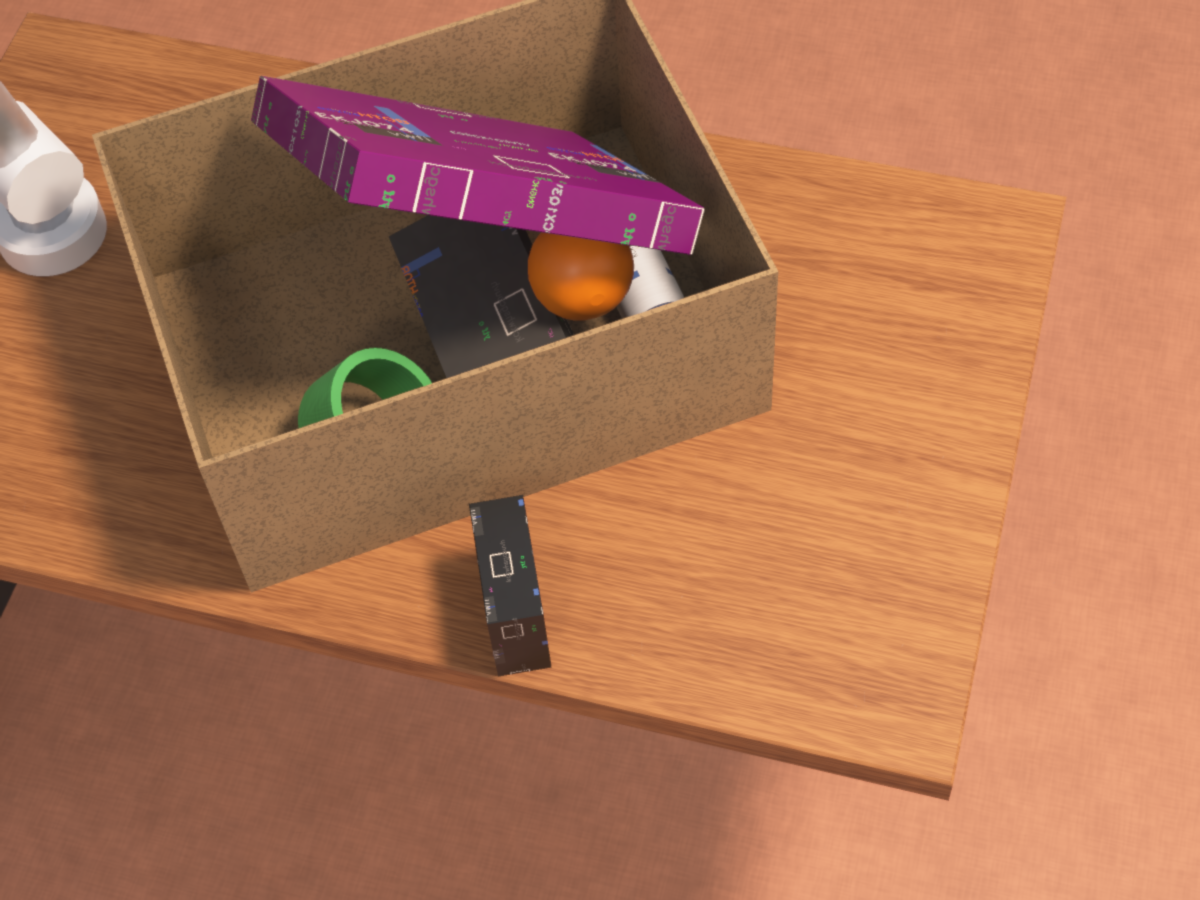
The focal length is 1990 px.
The scene depth at the box at (471,167) is 1.3 m.
The 3D distance between pixel (448,291) and the box at (471,167) comes to 0.2 m.
Looking at pixel (267,97) and pixel (123,85), what sits nearer the lens is pixel (267,97).
The picture puts pixel (569,17) at a depth of 1.5 m.
